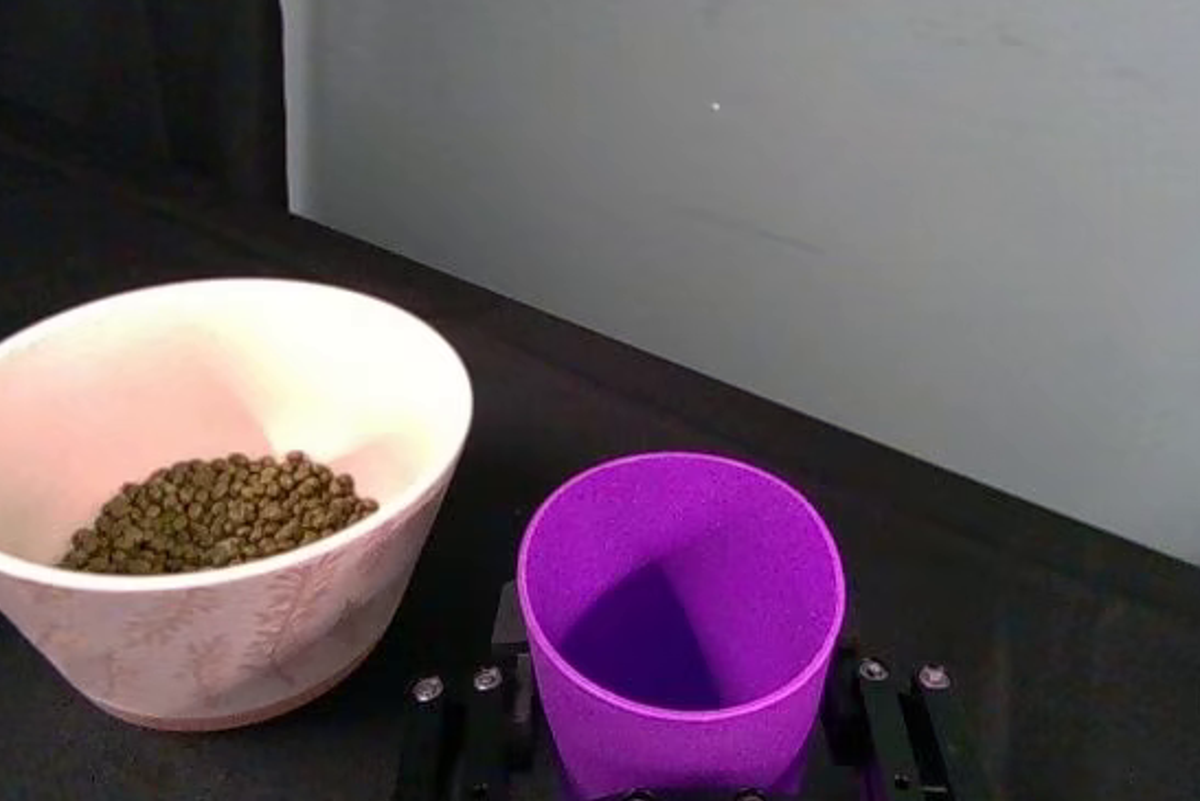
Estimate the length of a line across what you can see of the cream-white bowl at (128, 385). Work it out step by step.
True size ≈ 13.0 cm
Edges: (32, 640), (382, 302)
Size in pixels = √((382 − 32)² + (640 − 302)²) = 487 px
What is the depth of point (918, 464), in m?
0.373
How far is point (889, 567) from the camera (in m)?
0.321
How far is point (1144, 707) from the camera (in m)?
0.281
